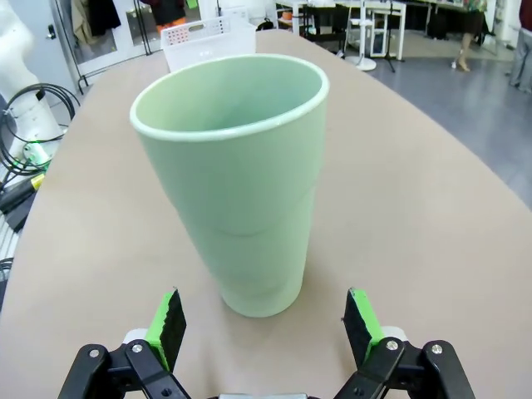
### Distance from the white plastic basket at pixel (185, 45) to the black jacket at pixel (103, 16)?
about 345.2 cm

